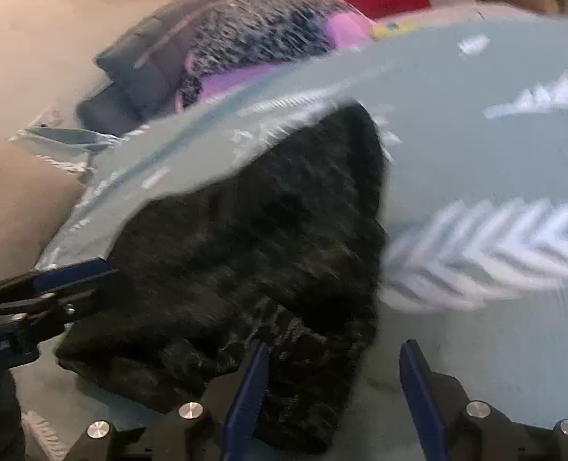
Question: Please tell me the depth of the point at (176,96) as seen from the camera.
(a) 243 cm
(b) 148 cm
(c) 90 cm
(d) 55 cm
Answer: (b) 148 cm

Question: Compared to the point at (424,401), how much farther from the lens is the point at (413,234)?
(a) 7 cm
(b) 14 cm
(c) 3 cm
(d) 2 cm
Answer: (b) 14 cm

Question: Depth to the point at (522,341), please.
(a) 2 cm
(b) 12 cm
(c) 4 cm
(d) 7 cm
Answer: (b) 12 cm

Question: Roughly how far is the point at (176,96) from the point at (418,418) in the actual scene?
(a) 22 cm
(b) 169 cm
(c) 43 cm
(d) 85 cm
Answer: (b) 169 cm

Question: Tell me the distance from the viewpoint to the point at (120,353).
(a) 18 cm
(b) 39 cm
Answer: (a) 18 cm

